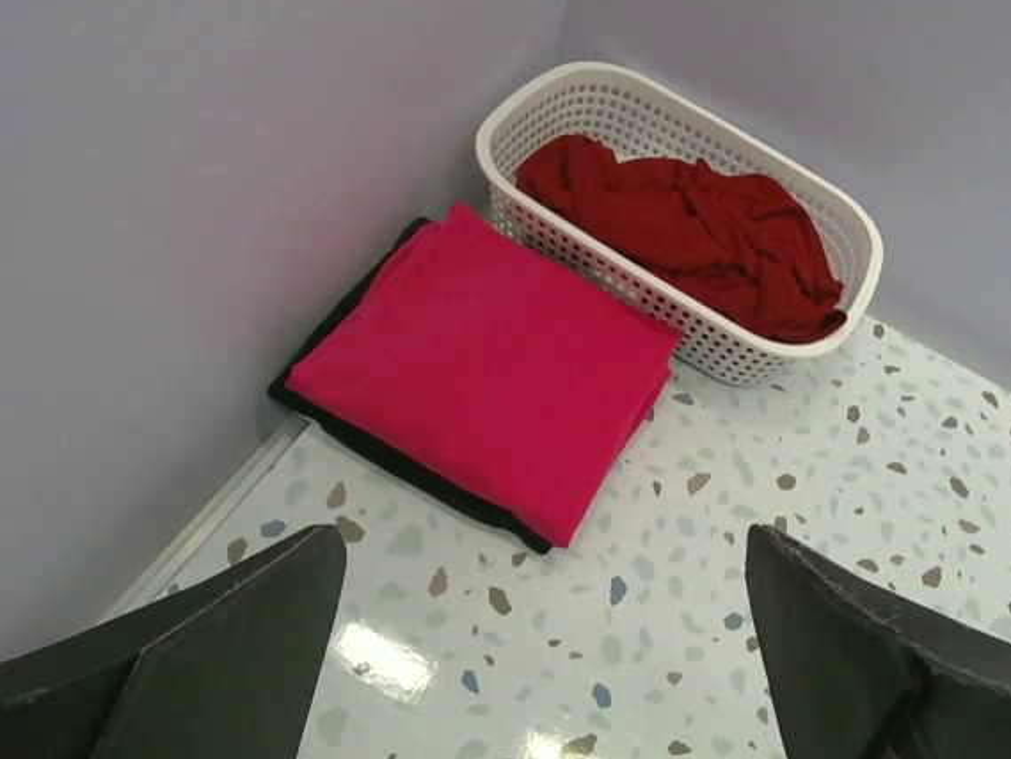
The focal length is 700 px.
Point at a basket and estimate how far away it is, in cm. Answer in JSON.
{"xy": [601, 100], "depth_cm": 68.3}
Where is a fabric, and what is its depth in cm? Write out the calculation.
Location: (480, 358)
Edge pixels: (368, 292), (625, 444)
Apparent size = sqrt((625 - 368)**2 + (444 - 292)**2) = 299 px
True size ~ 22.0 cm
Distance from the camera = focal length * true size / apparent size = 700 * 22.0 / 299 = 51.5 cm
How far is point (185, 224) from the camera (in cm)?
34.9
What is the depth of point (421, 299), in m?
0.516
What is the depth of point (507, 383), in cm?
50.2
